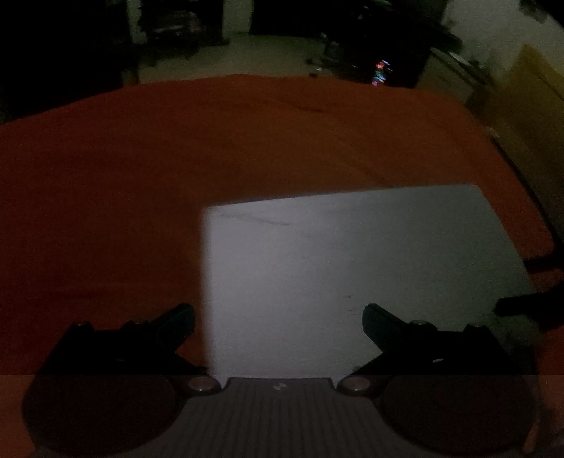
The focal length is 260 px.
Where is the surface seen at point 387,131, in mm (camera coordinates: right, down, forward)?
(267, -292, 592)

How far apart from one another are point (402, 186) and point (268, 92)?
0.414 metres

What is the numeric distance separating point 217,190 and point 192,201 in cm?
4.6

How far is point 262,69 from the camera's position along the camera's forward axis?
1631mm

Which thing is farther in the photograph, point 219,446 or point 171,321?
point 171,321

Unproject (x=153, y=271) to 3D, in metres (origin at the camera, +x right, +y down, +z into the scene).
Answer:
(-0.181, 0.037, 0.334)

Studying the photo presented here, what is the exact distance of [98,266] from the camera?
0.318 meters

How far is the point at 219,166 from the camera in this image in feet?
1.476

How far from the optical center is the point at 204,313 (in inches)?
12.53

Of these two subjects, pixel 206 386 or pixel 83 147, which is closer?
pixel 206 386

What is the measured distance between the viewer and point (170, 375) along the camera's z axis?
2.50 inches

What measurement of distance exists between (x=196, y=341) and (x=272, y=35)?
2878 millimetres

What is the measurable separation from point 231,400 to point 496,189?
2.727 ft

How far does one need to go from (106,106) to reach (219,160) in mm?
414

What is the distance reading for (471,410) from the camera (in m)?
0.041

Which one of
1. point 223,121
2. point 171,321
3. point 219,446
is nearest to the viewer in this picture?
point 219,446

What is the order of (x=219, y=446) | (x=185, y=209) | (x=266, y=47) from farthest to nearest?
(x=266, y=47) > (x=185, y=209) > (x=219, y=446)

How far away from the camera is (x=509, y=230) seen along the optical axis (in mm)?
490

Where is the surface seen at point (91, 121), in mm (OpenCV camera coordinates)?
(-479, -310, 471)

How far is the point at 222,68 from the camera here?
5.310 ft

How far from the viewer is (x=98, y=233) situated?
0.344 meters

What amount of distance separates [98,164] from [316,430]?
0.557 metres

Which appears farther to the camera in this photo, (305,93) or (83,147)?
(305,93)
